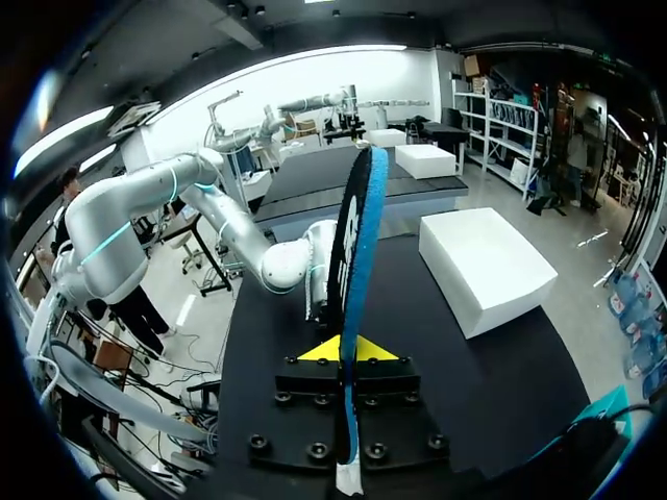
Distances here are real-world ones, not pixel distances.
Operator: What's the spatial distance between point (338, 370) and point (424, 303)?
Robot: 56.5 cm
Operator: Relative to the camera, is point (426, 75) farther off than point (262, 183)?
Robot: Yep
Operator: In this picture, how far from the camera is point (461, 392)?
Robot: 38.1 cm
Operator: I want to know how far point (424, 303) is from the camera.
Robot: 59.2 cm
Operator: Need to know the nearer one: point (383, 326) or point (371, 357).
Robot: Point (371, 357)
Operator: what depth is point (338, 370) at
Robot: 8.0 cm
